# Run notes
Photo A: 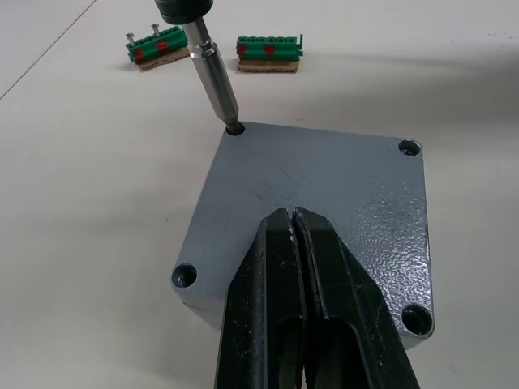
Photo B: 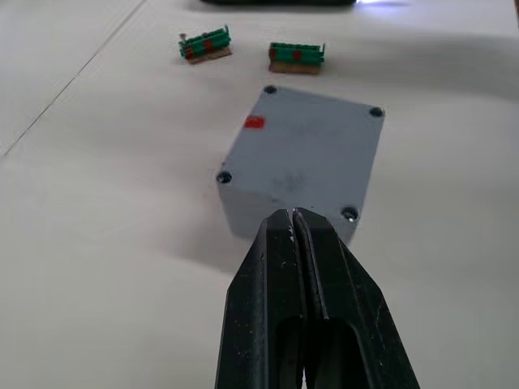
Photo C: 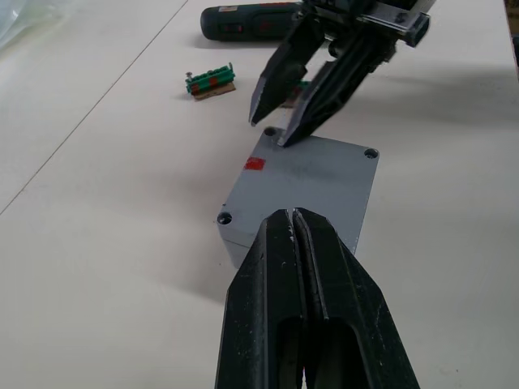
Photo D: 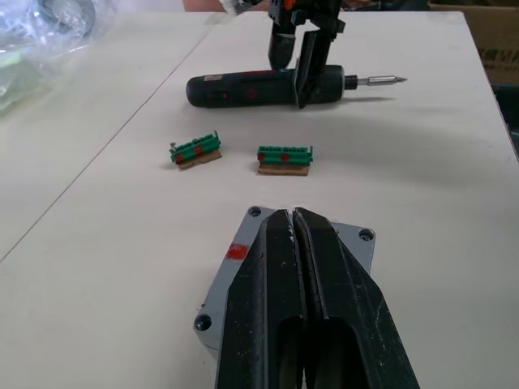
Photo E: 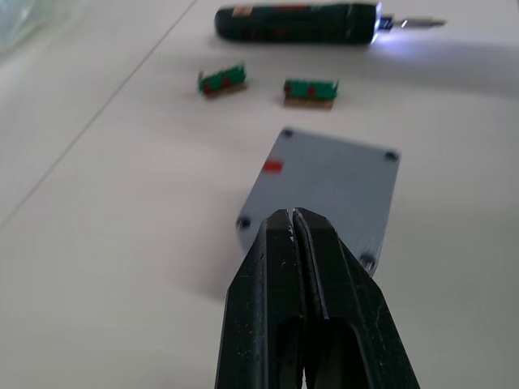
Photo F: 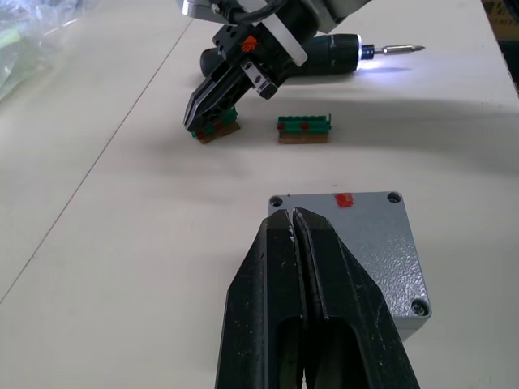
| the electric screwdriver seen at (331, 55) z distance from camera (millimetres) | 326 |
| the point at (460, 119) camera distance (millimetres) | 293 |
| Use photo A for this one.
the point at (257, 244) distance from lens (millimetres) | 78 |
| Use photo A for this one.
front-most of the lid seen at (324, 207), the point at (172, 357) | lid seen at (324, 207) |
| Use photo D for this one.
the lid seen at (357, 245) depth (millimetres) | 167 |
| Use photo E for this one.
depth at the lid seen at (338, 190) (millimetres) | 161 |
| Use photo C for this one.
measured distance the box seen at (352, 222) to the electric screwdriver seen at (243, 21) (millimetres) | 277 |
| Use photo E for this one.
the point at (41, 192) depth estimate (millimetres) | 266 |
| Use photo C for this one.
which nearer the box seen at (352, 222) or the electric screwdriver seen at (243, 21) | box |
